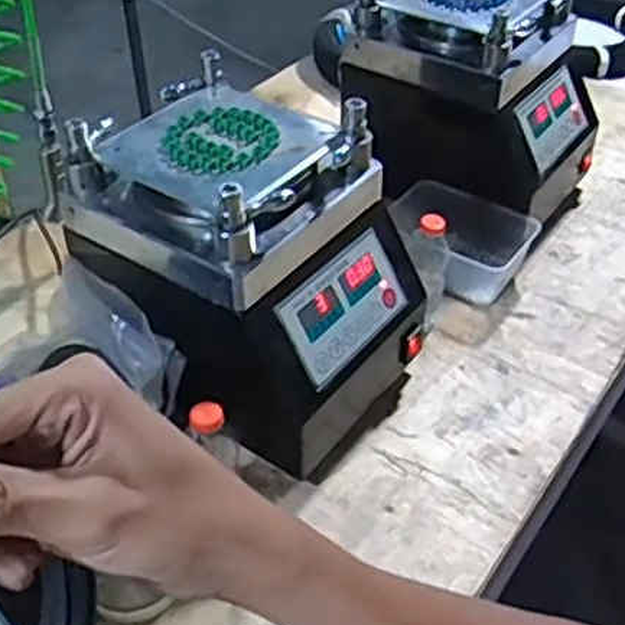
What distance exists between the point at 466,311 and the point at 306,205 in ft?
1.067

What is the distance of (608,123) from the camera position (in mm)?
1291

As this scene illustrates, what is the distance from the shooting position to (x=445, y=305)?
979mm

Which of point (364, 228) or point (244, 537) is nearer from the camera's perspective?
point (244, 537)

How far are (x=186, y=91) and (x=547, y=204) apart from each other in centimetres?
55.5

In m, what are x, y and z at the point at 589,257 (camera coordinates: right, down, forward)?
(0.356, -0.070, 1.055)

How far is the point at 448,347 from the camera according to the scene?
0.939 metres

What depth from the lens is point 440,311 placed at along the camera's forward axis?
0.977 m

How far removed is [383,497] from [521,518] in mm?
129

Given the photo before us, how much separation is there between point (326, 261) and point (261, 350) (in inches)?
4.11

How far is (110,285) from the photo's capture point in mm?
771

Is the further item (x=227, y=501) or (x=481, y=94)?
(x=481, y=94)

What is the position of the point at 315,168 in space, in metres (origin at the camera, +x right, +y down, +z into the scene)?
(0.003, -0.130, 0.745)

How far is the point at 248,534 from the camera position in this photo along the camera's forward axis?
308mm

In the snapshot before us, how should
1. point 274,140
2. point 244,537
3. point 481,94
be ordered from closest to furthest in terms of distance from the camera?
point 244,537 < point 274,140 < point 481,94

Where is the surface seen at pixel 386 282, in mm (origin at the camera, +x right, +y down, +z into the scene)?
(72, -30, 805)

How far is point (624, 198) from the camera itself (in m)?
1.156

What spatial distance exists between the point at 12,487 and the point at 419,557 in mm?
527

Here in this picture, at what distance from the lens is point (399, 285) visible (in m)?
0.816

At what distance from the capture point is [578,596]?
1.451m

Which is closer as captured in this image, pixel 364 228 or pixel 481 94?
pixel 364 228

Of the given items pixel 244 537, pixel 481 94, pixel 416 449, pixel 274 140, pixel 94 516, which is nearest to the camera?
pixel 94 516

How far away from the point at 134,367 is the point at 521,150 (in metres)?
0.531
